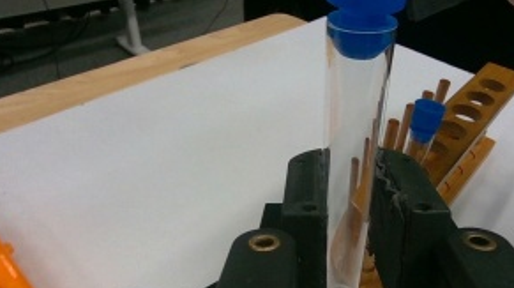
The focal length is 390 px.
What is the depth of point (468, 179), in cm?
34.9
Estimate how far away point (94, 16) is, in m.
2.016
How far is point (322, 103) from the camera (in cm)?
43.0
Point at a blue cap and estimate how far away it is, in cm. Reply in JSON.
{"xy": [428, 113], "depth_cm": 19.7}
